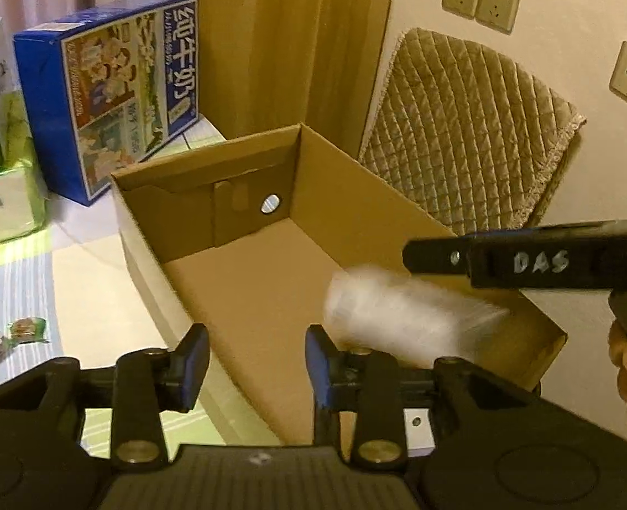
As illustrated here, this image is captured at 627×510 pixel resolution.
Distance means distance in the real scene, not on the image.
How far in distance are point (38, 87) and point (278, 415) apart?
0.431 meters

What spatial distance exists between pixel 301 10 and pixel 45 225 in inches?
23.48

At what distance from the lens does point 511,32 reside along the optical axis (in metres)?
0.621

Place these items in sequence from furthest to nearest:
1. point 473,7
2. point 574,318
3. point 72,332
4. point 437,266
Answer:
point 574,318 → point 473,7 → point 72,332 → point 437,266

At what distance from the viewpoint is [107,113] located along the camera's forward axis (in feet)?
1.449

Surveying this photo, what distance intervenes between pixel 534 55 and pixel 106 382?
787 millimetres

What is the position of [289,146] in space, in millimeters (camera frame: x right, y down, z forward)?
(-24, -115, 430)

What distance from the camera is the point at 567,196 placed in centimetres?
65.2

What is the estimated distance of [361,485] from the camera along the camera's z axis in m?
0.056

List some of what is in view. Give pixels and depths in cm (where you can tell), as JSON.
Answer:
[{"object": "blue milk carton box", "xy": [115, 92], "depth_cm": 44.0}, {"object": "white ointment carton", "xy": [403, 319]}, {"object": "open cardboard box", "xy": [359, 192], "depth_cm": 39.8}]

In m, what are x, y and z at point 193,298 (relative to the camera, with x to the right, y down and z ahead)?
(-0.120, 0.044, 0.401)

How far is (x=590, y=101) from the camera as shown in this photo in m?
0.551

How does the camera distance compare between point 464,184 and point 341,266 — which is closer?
point 341,266

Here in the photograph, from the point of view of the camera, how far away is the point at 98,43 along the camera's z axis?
378 millimetres

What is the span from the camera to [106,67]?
40.6 centimetres

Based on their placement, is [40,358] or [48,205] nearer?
[40,358]

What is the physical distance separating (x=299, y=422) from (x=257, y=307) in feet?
0.419

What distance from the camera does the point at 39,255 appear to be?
1.310 feet
